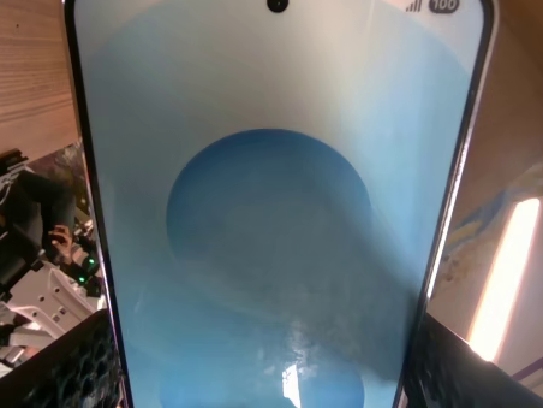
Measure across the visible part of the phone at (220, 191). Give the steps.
Physical size: about 7.0 cm
Endpoints: (90, 191), (454, 191)
Apparent size = 454 - 90 = 364 px
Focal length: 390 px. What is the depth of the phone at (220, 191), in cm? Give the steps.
Depth = focal length * physical size / apparent size = 390 * 7.0 / 364 = 7.5 cm
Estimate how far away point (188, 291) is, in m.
0.084
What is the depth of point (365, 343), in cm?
8.8
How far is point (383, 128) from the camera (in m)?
0.071
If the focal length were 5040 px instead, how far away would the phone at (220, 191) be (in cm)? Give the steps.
Depth = focal length * physical size / apparent size = 5040 * 7.0 / 364 = 96.9 cm
